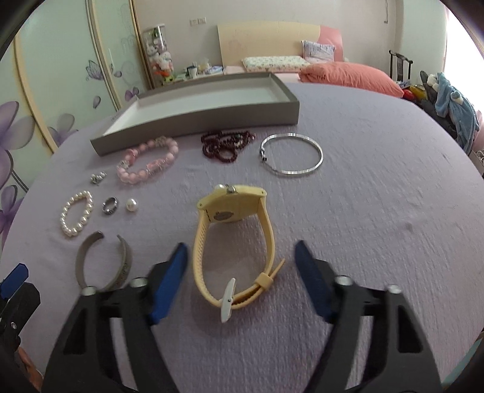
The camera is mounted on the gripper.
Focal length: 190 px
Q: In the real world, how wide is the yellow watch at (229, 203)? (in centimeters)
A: 5.2 cm
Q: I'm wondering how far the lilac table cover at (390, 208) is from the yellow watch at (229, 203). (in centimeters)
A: 15.4 cm
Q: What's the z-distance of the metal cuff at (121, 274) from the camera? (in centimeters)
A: 11.8 cm
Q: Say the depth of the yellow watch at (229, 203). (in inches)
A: 4.9 in
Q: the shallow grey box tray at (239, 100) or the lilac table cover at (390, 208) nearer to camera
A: the lilac table cover
